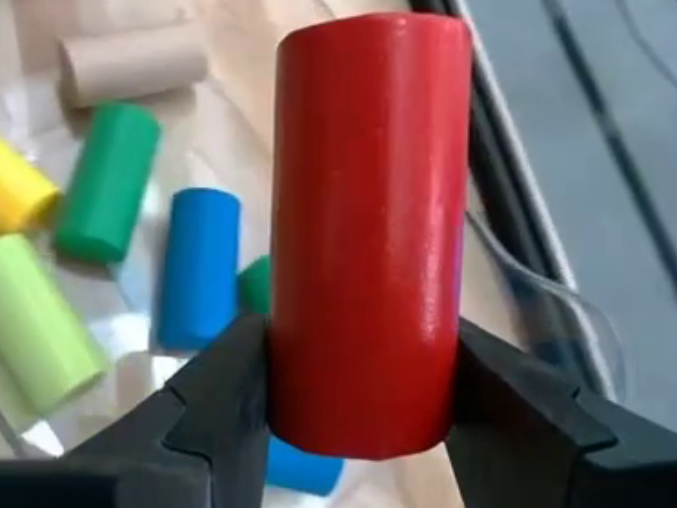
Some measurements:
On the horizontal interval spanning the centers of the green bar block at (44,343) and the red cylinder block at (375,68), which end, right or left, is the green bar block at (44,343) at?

left

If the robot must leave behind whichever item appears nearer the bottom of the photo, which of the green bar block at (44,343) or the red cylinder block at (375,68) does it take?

the red cylinder block

